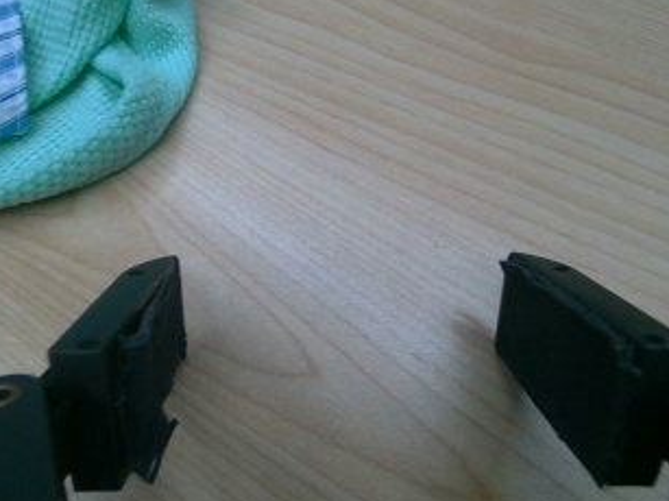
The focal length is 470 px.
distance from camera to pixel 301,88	148 millimeters
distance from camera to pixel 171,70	141 millimeters
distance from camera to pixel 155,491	91 millimeters
